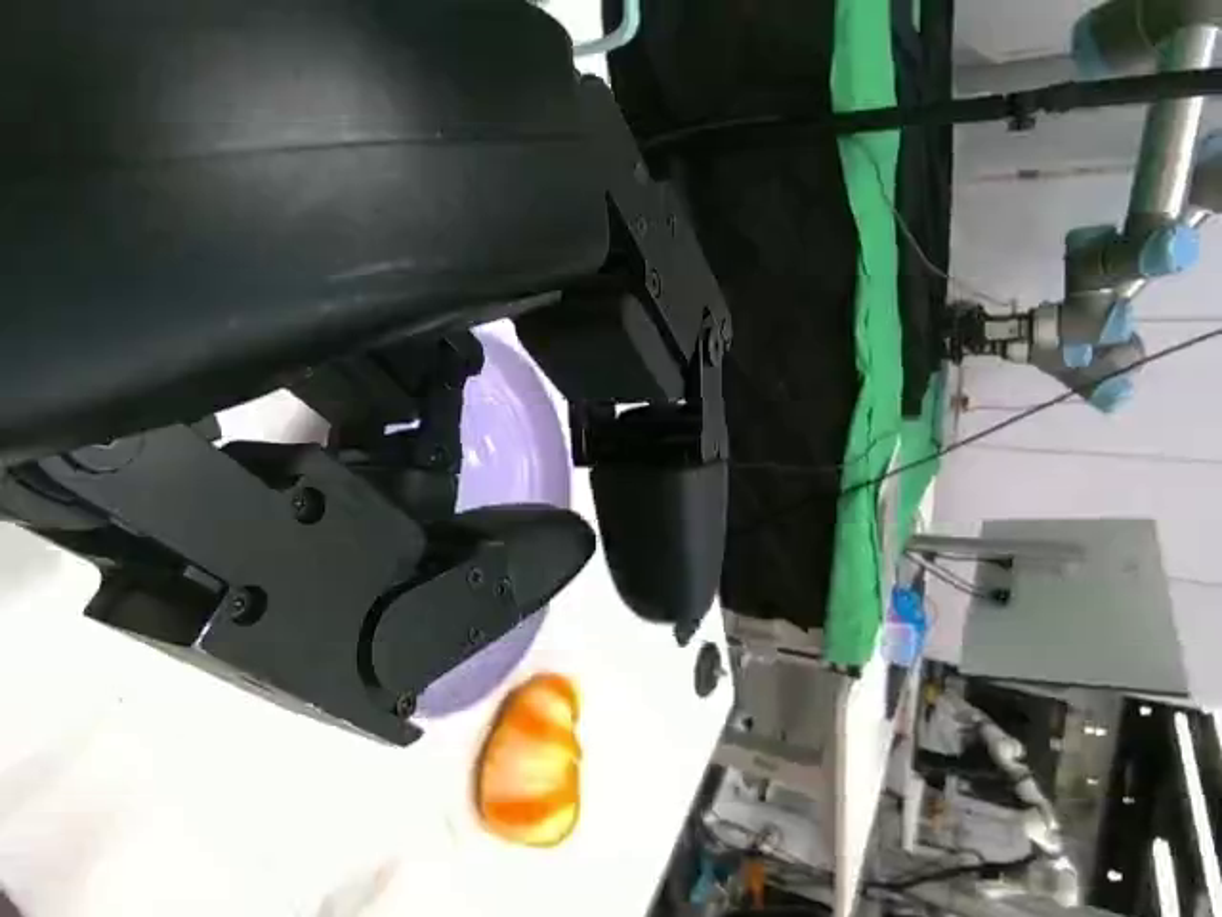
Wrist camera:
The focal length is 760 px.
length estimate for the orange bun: 9.5cm
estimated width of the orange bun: 6.1cm
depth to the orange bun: 42.5cm
